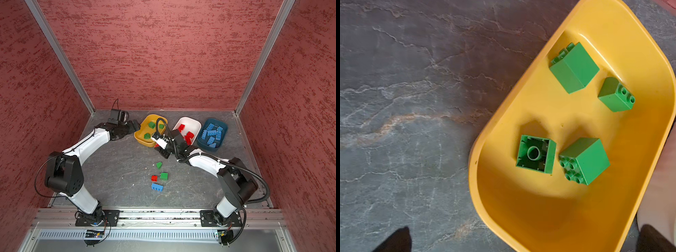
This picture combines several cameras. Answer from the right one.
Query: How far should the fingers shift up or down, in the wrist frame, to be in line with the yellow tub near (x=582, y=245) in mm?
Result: 128 down
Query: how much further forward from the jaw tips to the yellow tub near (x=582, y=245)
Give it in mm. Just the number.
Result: 84
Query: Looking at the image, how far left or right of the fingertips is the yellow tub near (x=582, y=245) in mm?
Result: 59 to the right
